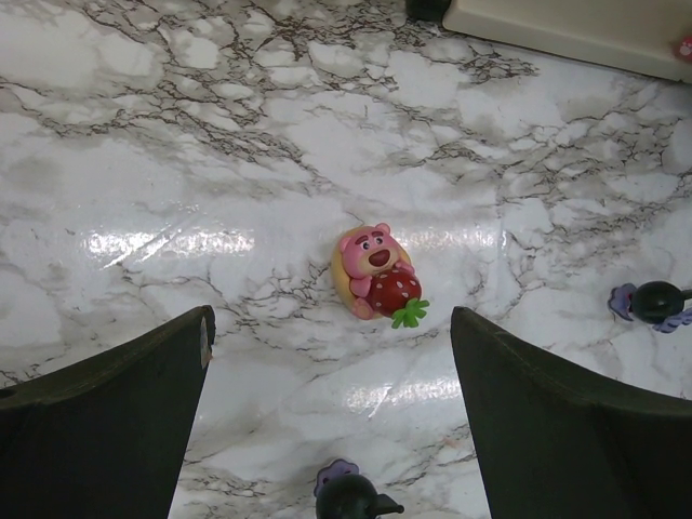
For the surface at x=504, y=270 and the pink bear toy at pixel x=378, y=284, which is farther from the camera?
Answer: surface at x=504, y=270
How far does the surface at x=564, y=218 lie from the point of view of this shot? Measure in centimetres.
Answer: 33.9
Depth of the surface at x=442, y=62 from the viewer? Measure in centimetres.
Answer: 31.8
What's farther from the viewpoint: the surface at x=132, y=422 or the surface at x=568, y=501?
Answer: surface at x=132, y=422
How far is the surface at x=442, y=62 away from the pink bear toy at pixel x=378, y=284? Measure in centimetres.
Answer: 18.6
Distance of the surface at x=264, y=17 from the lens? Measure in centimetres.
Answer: 28.7
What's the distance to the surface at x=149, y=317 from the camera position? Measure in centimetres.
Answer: 26.1
